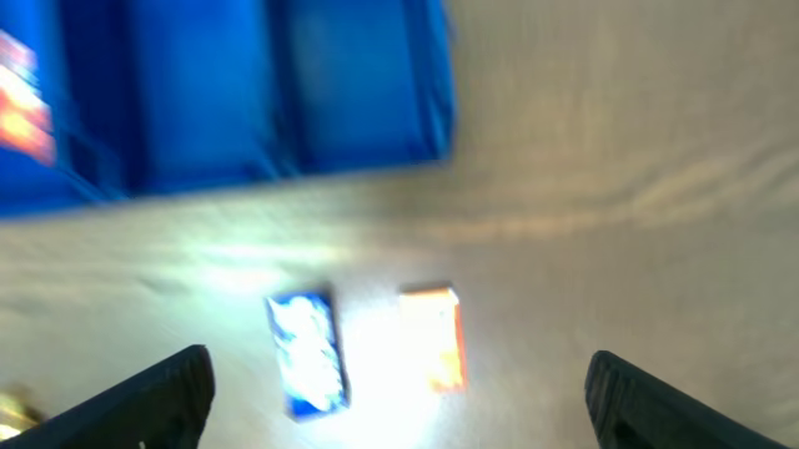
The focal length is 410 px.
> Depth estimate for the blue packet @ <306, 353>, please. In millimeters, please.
The depth is 269 mm.
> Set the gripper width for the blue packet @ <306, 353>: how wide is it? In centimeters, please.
Roughly 4.3 cm.
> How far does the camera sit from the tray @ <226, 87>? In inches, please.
Estimated at 10.6 in.
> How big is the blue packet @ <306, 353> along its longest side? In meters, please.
Looks like 0.085 m.
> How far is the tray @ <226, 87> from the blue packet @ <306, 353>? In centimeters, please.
Around 18.5 cm.
